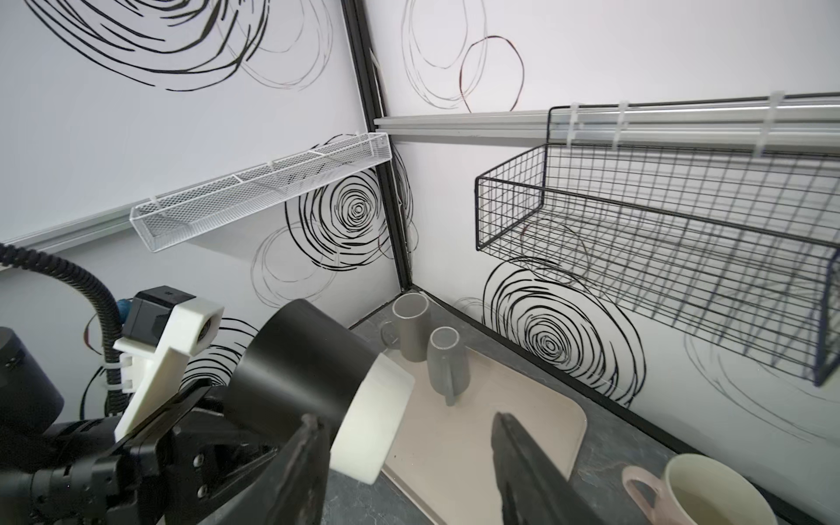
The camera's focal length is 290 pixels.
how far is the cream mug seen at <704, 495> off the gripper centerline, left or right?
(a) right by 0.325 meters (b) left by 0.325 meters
a
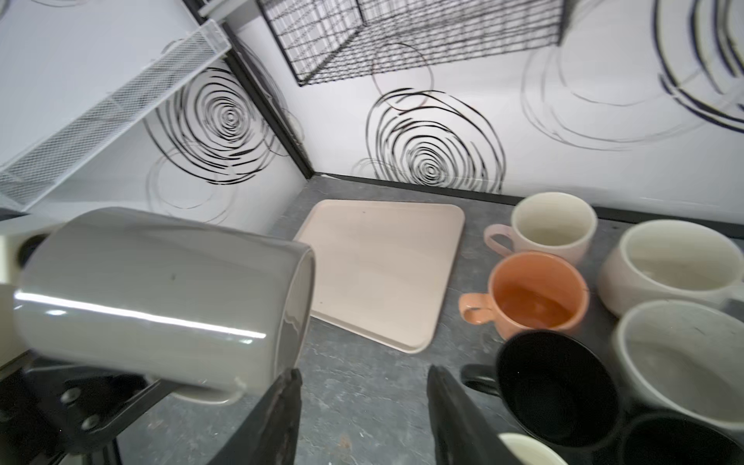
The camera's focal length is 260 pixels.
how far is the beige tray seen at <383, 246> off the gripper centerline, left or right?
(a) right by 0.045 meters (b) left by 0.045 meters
a
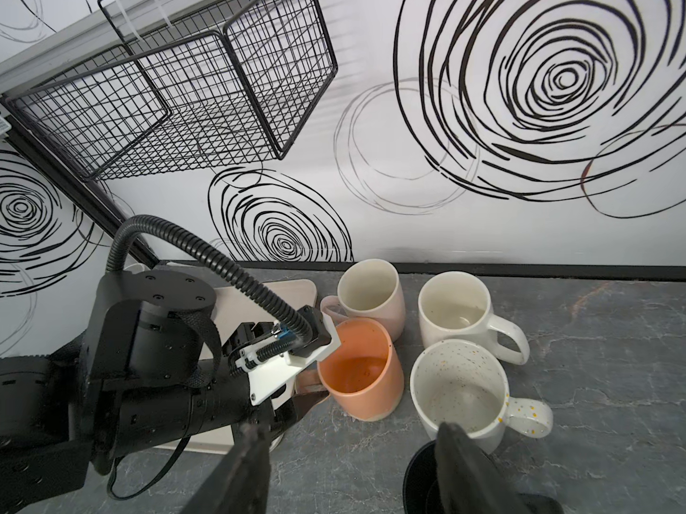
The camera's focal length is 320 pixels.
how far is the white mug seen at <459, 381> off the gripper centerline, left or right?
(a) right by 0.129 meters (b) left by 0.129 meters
a
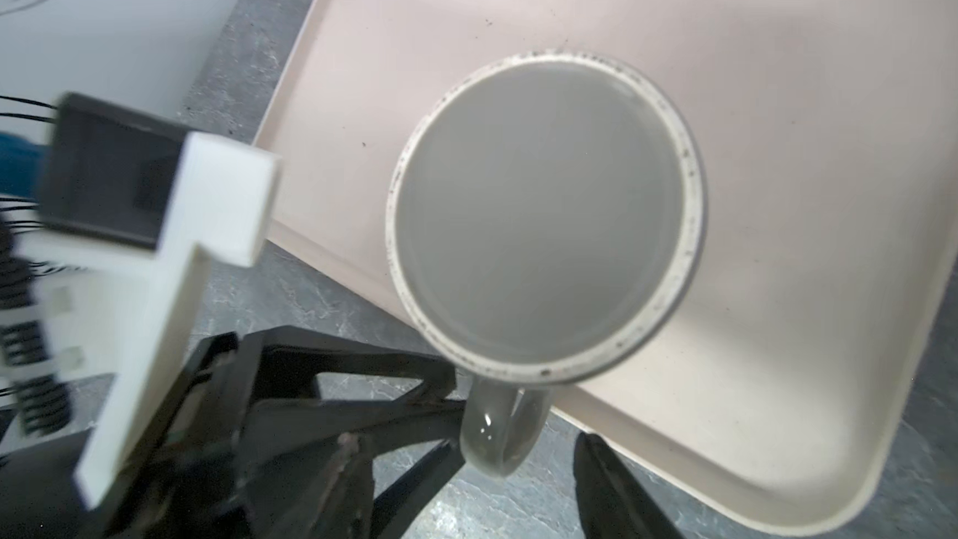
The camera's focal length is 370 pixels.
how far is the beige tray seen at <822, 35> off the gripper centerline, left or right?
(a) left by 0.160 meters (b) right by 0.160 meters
b
